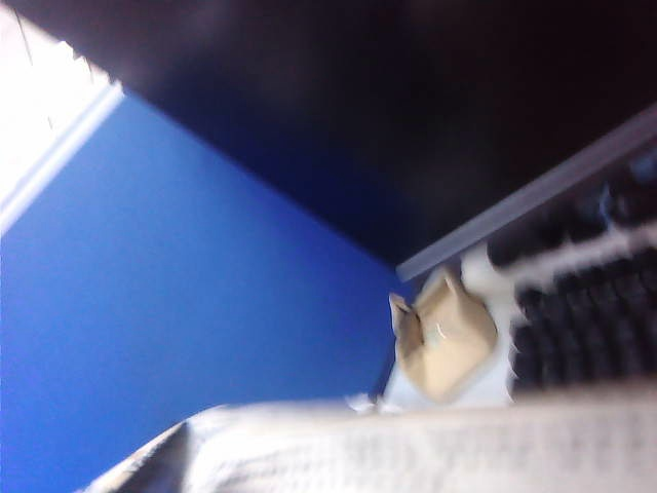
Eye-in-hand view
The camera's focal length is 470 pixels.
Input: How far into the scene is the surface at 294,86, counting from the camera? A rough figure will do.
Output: 23 centimeters
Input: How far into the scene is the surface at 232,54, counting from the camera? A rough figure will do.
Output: 23 centimeters
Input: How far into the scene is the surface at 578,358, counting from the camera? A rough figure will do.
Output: 29 centimeters
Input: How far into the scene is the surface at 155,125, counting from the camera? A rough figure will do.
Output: 51 centimeters
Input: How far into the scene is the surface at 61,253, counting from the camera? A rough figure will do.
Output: 45 centimeters
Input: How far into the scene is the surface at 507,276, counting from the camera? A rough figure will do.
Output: 42 centimeters
